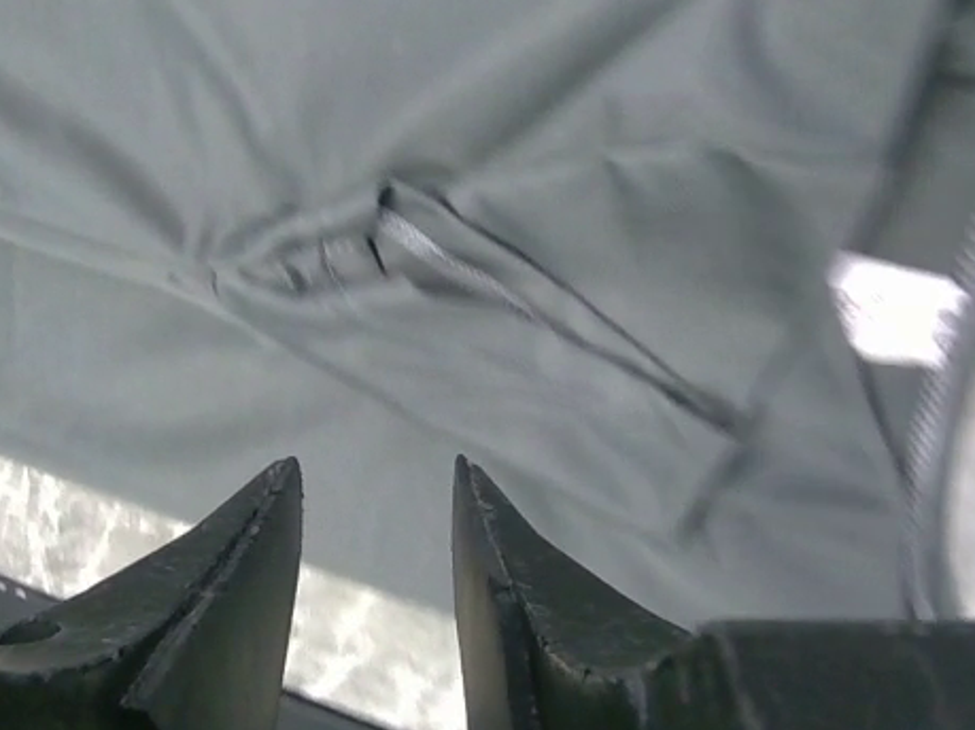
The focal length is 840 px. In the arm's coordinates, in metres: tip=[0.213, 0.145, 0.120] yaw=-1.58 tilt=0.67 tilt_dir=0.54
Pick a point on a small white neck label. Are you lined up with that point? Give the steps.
Small white neck label: at (899, 313)
Spot straight below the gripper: (534, 333)
Offset right in the image ~ 0.093 m
Offset up in the image ~ 0.014 m
Image right, in the arm's axes = (cos(yaw), sin(yaw)) = (cos(-1.58), sin(-1.58)) = (-0.009, -1.000)
Image up, in the arm's axes = (-sin(yaw), cos(yaw)) = (1.000, -0.009)
Move = offset right * image right + offset up * image up = 0.093 * (-0.009, -1.000) + 0.014 * (1.000, -0.009) = (0.013, -0.093) m
New position = tip + move = (0.213, 0.145) + (0.013, -0.093) = (0.226, 0.052) m
Distance to move = sqrt(0.013**2 + (-0.093)**2) = 0.094 m
Lined up (within 0.02 m)? 0.094 >= 0.02, so no
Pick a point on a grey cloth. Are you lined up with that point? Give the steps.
Grey cloth: at (162, 206)
Spot straight below the gripper: (534, 333)
Offset right in the image ~ -0.127 m
Offset up in the image ~ 0.032 m
Image right, in the arm's axes = (cos(yaw), sin(yaw)) = (cos(-1.58), sin(-1.58)) = (-0.009, -1.000)
Image up, in the arm's axes = (-sin(yaw), cos(yaw)) = (1.000, -0.009)
Move = offset right * image right + offset up * image up = -0.127 * (-0.009, -1.000) + 0.032 * (1.000, -0.009) = (0.033, 0.127) m
New position = tip + move = (0.213, 0.145) + (0.033, 0.127) = (0.246, 0.272) m
Distance to move = sqrt(0.033**2 + 0.127**2) = 0.131 m
Lined up (within 0.02 m)? 0.131 >= 0.02, so no
